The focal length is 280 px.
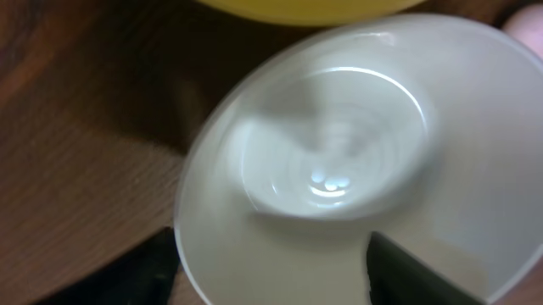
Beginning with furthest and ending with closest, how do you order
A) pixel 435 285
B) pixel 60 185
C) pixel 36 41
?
pixel 60 185
pixel 36 41
pixel 435 285

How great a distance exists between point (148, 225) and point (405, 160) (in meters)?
0.12

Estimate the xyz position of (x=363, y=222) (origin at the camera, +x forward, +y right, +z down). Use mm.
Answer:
(137, 47, 36)

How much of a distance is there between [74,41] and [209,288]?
10.4cm

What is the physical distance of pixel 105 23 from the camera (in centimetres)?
9.8

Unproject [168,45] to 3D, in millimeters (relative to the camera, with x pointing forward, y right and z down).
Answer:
(103, -38, -40)

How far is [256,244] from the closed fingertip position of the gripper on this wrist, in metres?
0.03

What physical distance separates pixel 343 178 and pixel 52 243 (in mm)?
144

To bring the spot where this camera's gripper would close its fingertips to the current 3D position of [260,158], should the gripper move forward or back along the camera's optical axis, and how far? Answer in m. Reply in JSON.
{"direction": "forward", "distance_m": 0.020}

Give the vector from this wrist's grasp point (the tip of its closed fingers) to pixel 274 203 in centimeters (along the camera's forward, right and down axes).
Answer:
(3.0, 0.3, -1.1)

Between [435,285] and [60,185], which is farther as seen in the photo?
[60,185]

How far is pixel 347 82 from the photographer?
0.10 m

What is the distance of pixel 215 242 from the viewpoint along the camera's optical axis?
10.7 cm

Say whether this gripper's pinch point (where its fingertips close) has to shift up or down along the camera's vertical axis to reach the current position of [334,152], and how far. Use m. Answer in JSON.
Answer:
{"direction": "up", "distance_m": 0.034}

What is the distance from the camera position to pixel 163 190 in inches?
4.98

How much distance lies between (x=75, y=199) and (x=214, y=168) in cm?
7.2

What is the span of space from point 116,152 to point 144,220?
0.120 feet

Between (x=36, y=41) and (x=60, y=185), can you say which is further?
(x=60, y=185)

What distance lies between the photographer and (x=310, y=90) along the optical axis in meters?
0.11

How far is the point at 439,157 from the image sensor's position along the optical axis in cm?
12.2

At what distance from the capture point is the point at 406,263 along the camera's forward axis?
2.87 inches

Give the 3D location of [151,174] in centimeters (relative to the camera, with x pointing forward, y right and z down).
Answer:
(12.3, -5.3, 1.1)

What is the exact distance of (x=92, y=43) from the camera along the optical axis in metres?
0.10

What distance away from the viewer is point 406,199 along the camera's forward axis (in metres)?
0.13

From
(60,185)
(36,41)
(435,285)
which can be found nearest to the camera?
(435,285)

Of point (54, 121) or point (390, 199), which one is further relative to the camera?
point (390, 199)

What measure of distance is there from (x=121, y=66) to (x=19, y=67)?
3.7 cm
